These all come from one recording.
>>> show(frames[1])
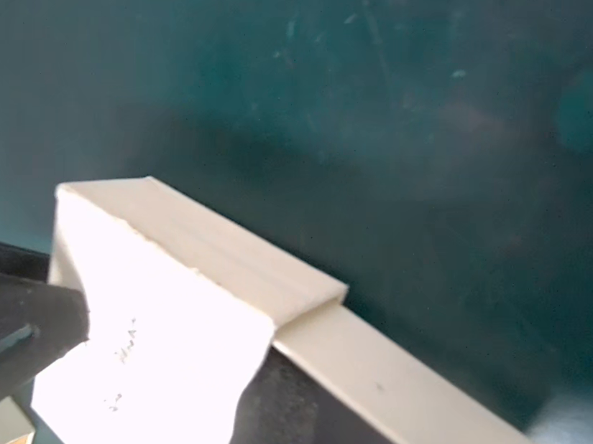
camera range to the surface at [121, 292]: 5 inches
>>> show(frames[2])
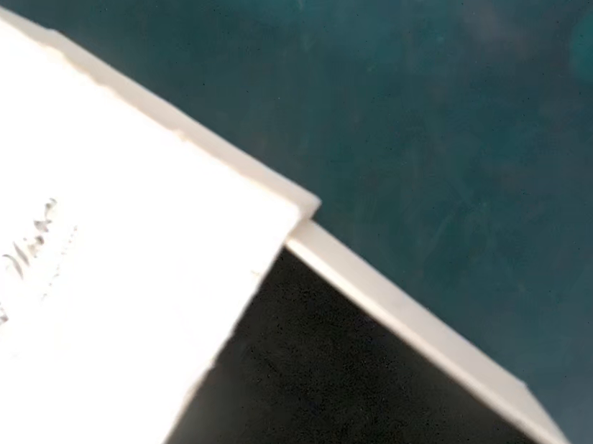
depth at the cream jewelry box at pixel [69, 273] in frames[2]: 3 inches
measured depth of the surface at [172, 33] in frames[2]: 5 inches
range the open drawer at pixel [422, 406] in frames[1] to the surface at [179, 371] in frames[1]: 2 inches
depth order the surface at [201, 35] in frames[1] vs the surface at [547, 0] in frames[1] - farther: the surface at [201, 35] in frames[1]
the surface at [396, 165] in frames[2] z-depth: 5 inches
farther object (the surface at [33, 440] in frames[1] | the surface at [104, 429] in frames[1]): the surface at [33, 440] in frames[1]
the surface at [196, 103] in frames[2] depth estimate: 5 inches
